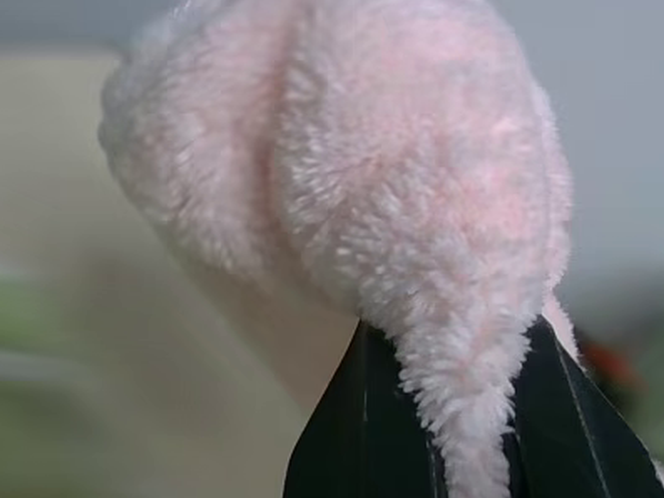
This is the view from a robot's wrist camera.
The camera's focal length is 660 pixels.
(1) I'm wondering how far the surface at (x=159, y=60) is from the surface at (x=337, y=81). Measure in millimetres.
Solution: 30
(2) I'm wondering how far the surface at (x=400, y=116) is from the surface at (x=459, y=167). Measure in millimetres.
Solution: 11
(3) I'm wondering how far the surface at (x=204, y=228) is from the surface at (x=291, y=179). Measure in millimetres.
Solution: 16
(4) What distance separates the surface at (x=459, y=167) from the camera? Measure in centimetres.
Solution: 7.7
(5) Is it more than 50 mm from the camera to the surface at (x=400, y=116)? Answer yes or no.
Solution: Yes
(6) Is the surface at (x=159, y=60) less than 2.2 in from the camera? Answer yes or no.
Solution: No
